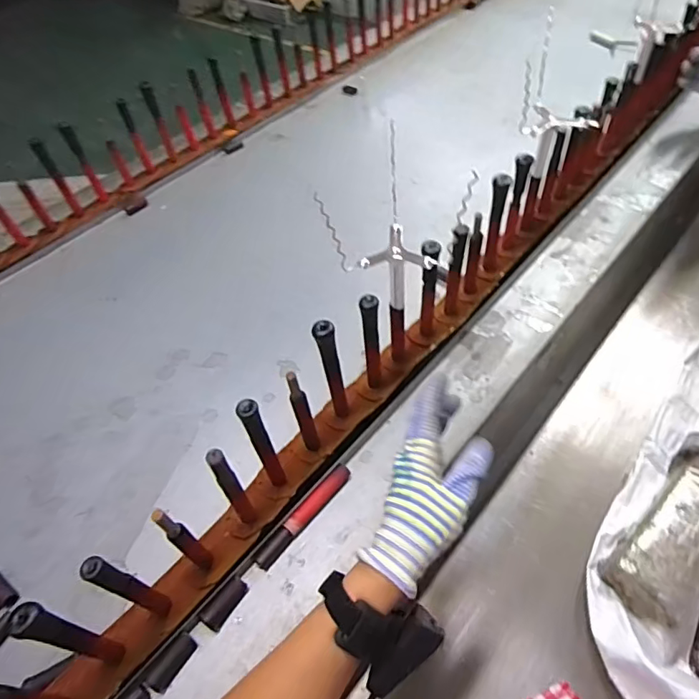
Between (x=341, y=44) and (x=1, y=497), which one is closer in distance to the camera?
(x=1, y=497)

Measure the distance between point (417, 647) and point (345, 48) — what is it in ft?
4.056

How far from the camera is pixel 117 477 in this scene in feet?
1.960

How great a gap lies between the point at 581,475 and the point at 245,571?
0.488 m

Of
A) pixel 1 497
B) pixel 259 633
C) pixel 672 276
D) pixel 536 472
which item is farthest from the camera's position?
pixel 672 276

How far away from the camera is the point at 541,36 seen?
1237mm

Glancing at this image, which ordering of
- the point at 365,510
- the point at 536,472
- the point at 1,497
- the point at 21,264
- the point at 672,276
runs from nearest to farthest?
the point at 365,510 → the point at 1,497 → the point at 536,472 → the point at 21,264 → the point at 672,276

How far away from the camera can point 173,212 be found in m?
0.951

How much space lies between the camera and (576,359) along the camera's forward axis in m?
0.858

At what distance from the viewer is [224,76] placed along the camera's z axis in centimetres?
99.0

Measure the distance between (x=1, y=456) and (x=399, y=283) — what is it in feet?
1.792

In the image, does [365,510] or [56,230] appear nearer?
[365,510]

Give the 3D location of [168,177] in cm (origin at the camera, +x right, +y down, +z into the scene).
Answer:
(-34.8, -33.1, 98.1)

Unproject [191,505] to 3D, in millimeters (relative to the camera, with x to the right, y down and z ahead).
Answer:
(-187, 185, 604)

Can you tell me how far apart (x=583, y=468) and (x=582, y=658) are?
246 mm

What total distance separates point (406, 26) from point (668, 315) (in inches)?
38.17

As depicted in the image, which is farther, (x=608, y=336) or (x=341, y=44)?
(x=341, y=44)

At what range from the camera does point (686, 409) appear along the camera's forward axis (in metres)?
0.746

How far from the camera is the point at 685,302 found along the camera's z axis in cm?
91.8

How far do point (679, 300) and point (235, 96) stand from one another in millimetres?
935

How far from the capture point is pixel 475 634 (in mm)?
618

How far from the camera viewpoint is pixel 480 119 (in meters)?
1.082

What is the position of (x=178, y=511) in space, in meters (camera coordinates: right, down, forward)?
(-0.198, 0.188, 0.592)
